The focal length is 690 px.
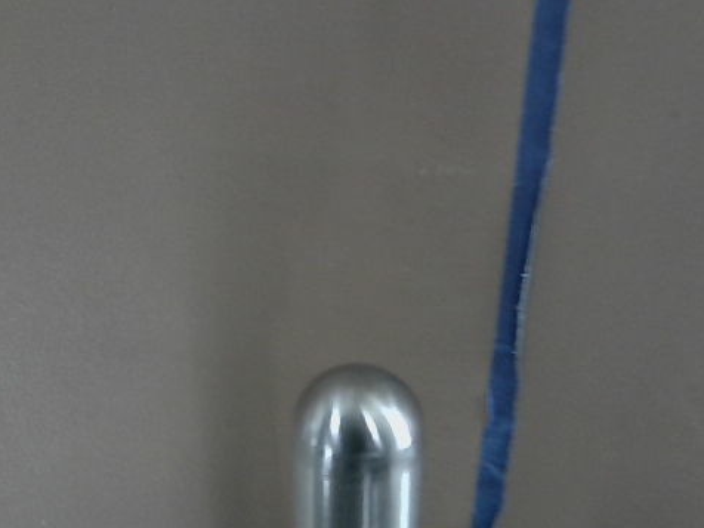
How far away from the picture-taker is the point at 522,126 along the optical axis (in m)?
0.217

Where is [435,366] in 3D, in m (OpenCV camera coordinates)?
(0.028, 0.035, 0.238)

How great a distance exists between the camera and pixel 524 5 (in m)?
0.208

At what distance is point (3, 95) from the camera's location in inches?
9.18

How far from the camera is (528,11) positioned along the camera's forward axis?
0.209 meters

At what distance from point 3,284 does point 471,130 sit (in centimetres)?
17.7

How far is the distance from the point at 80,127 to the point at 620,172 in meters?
0.178

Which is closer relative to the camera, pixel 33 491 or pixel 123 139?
pixel 123 139

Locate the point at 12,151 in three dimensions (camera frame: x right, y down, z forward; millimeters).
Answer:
(-121, -40, 237)

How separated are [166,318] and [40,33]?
108 millimetres

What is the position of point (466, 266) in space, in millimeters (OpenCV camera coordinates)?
(37, 1, 229)

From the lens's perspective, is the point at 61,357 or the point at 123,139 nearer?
the point at 123,139

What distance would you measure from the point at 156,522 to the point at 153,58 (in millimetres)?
175

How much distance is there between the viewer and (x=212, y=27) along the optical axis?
0.723ft

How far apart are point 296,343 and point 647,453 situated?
4.79 inches

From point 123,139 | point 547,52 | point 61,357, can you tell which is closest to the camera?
point 547,52

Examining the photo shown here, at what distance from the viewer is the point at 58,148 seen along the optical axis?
235 mm

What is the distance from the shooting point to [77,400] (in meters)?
0.257

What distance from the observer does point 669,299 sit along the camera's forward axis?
224mm

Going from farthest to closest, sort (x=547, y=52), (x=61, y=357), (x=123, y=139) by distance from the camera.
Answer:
(x=61, y=357)
(x=123, y=139)
(x=547, y=52)

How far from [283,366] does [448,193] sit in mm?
84

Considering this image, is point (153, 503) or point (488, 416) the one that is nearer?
point (488, 416)

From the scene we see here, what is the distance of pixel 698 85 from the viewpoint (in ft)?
0.686
